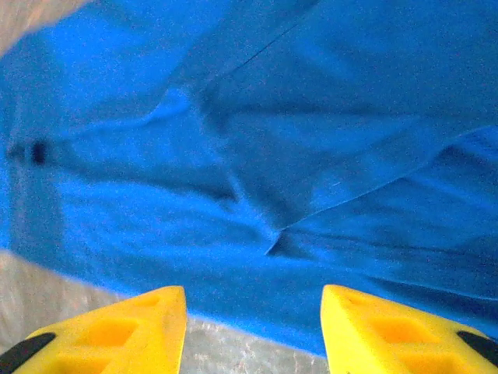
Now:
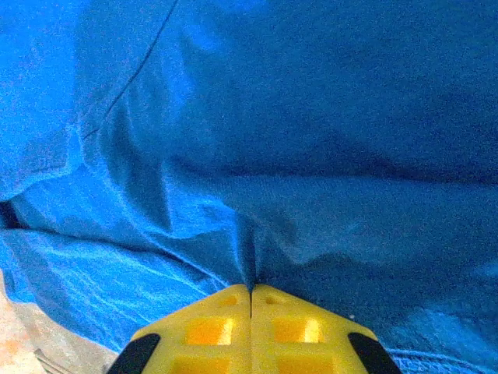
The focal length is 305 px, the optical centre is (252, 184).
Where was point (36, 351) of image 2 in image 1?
out of view
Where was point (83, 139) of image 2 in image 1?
[170, 100]
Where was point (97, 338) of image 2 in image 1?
[78, 275]
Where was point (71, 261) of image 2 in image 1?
[92, 197]
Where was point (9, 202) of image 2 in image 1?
[46, 144]
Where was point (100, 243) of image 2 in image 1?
[134, 180]
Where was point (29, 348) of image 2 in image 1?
out of view
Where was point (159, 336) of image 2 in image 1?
on the gripper
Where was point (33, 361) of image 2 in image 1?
out of view
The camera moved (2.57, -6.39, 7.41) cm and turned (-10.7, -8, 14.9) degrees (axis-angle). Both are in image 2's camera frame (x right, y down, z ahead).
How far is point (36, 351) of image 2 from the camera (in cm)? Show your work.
Match in image 1: out of view, so can't triangulate
Estimated depth ≈ 58.4 cm
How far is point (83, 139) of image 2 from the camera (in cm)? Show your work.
Match in image 1: (170, 100)
Lens distortion: small
Without the rotation = (170, 100) rotated by (10.7, 8, -14.9) degrees = (183, 59)
Shift in x = 183 − 83 = 100 px
Pixels from centre = 183 − 252 = -69 px
Depth = (focal length × move right − pixels from centre × move ahead) / shift = (305 × 2.57 − (-69) × 7.41) / 100 = (783.85 − (-511.29)) / 100 = 1295.14 / 100 = 13.0 cm
